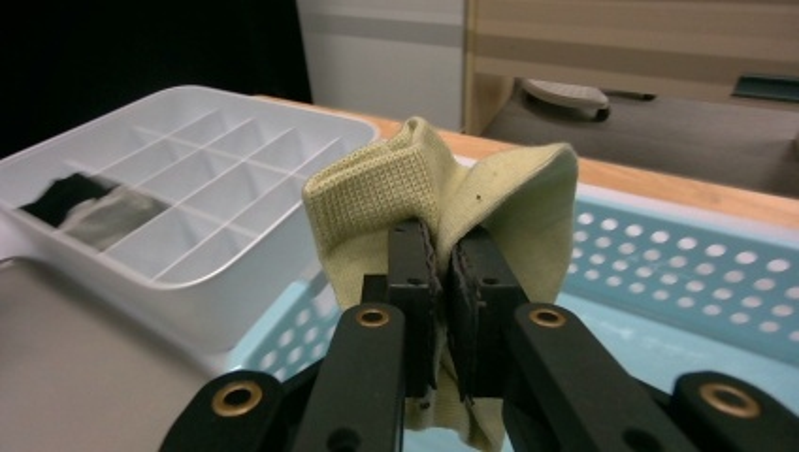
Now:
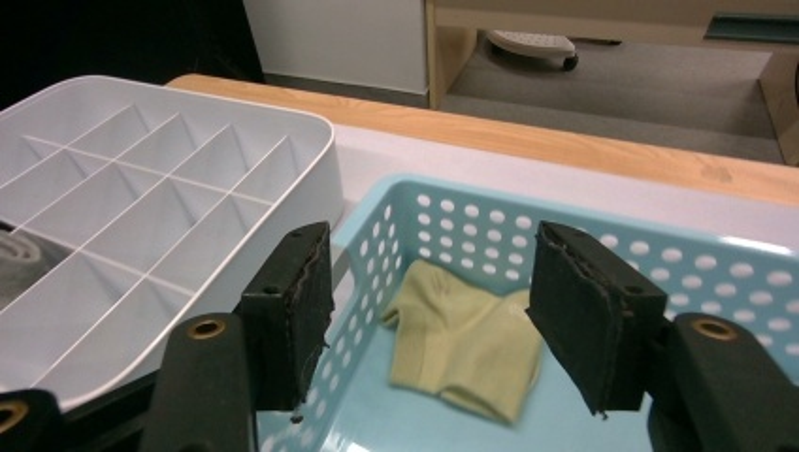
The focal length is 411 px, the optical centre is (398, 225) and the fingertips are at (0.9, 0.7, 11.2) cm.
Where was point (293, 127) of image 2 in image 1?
[345, 131]
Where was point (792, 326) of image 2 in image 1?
[763, 304]
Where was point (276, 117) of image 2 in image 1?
[332, 123]
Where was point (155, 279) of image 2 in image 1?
[232, 226]
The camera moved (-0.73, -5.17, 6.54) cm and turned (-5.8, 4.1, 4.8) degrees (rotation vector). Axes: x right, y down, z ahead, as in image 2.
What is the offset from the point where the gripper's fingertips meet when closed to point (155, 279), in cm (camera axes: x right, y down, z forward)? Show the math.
Match in image 1: (232, 226)
Lens distortion: small
With the camera's turn undone = (232, 226) rotated by (5.8, -4.1, -4.8) degrees = (195, 199)
Parallax in y = 199 − 279 = -80 px
Pixels from centre = 199 − 225 = -26 px
Depth = (focal length × move down − pixels from centre × move ahead) ÷ parallax = (411 × (-5.17) − (-26) × 6.54) ÷ (-80) = (-2124.87 − (-170.04)) ÷ (-80) = -1954.83 ÷ (-80) = 24.4 cm
Right of the camera ≈ -14.6 cm
Down from the camera ≈ 3.2 cm
Offset = (right, down, depth) − fingertips = (-14.6, 3.2, 24.4) − (0.9, 0.7, 11.2) = (-15.5, 2.5, 13.2) cm
If I closed now, would that point be between the fingertips? no
